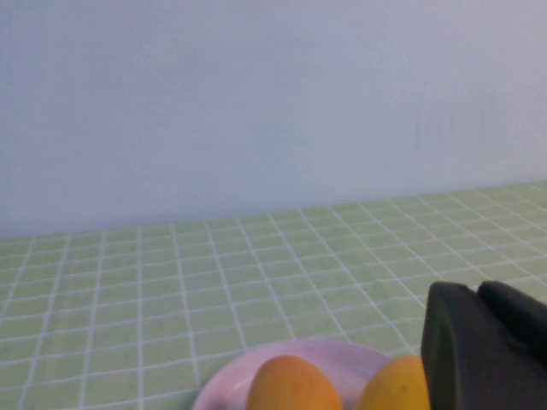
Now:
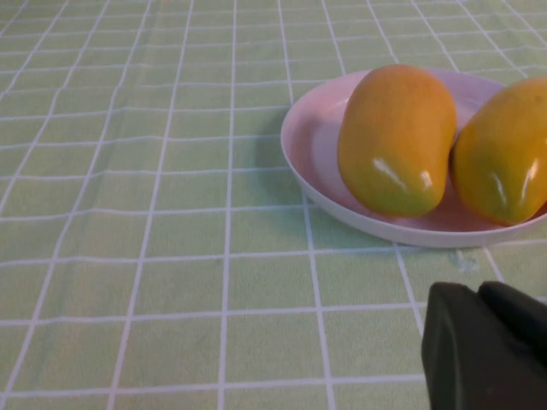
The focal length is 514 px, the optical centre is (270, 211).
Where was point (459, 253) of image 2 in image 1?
out of view
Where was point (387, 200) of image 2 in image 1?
out of view
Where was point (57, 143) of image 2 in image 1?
out of view
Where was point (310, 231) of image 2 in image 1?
out of view
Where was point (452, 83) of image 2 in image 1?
[336, 351]
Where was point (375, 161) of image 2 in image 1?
out of view
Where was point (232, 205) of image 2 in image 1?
out of view
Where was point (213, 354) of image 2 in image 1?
out of view
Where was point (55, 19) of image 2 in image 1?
out of view
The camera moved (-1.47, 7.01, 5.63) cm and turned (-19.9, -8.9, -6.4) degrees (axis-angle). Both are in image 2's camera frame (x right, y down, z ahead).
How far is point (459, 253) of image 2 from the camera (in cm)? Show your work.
Match in image 1: out of view, so can't triangulate
Estimated depth ≈ 28.3 cm
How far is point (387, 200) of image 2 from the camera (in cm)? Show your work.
Match in image 1: out of view, so can't triangulate
Estimated depth ≈ 27.3 cm
